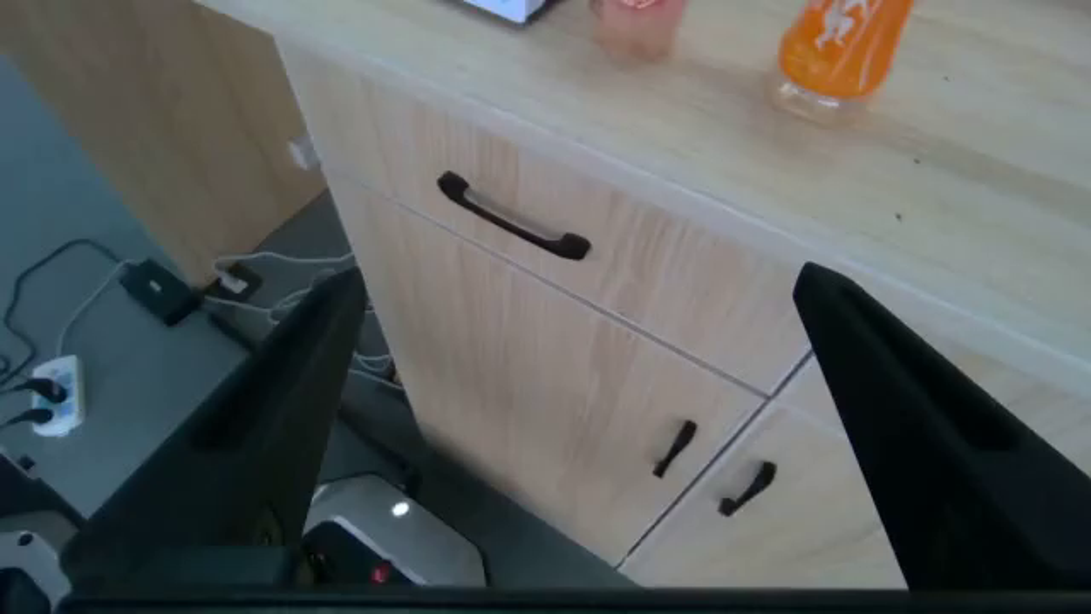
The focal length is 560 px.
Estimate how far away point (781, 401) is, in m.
0.421
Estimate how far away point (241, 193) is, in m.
1.458
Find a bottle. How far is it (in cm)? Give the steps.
Location: (839, 43)
Endpoints: (786, 33), (889, 70)
Apparent span = √((889 − 786)² + (70 − 33)²) = 109 px
Real span ≈ 6.8 cm
Distance from the camera = focal length × real span ÷ apparent span = 560 × 6.8 ÷ 109 = 34.9 cm
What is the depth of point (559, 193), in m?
0.364
